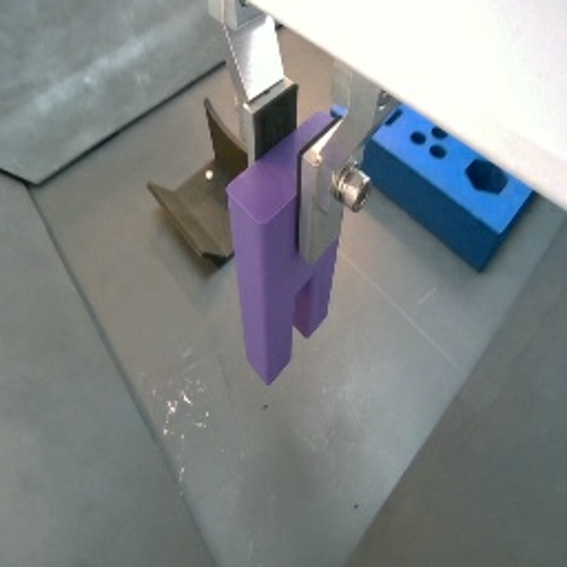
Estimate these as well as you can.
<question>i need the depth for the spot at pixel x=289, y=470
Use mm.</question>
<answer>303</answer>
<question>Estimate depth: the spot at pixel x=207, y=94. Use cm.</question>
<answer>56.4</answer>
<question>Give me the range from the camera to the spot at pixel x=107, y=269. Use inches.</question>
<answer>16.5</answer>
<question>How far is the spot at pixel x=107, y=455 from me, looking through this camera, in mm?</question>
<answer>281</answer>
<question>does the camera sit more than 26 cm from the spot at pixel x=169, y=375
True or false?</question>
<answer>true</answer>
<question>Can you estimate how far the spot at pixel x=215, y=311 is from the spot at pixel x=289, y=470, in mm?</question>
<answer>149</answer>
